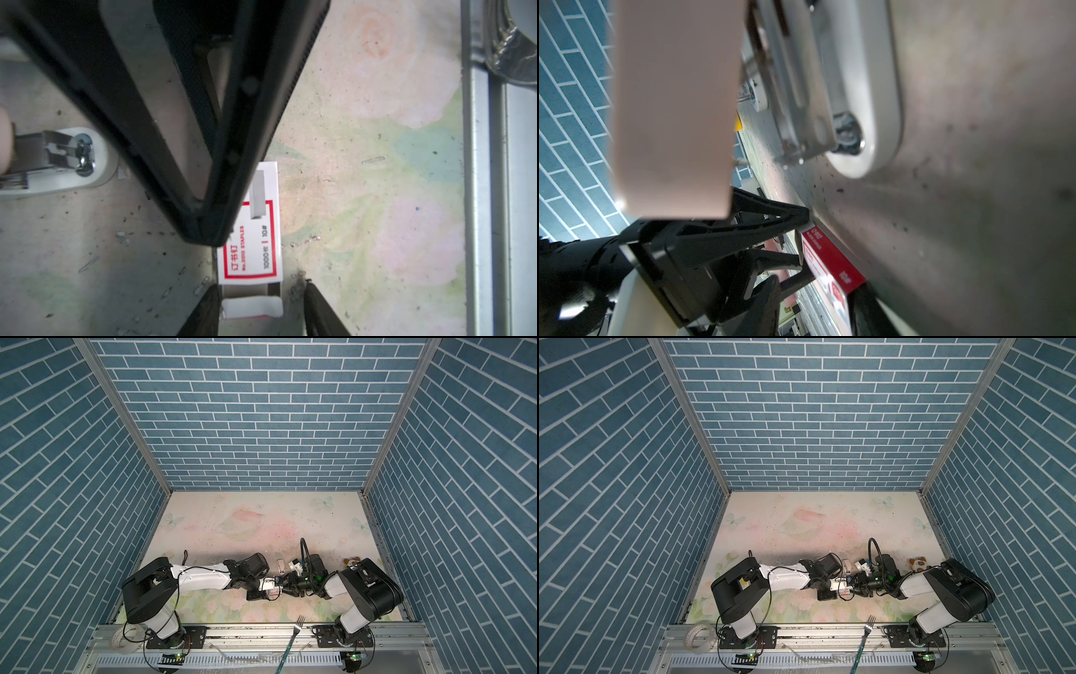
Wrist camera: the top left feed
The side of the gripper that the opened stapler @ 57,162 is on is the left.
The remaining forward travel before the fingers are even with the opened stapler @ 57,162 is 14 mm.
